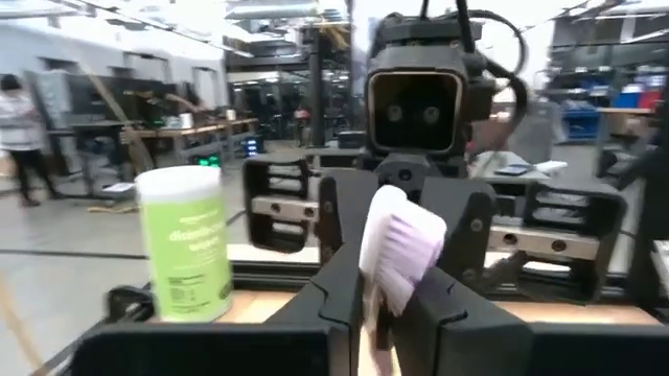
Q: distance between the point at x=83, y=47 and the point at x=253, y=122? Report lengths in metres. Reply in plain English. That's roughly 2.45 m.
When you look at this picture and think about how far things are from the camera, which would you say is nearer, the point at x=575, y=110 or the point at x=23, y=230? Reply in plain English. The point at x=23, y=230, it seems.
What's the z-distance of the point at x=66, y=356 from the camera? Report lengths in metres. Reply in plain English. About 1.59 m.
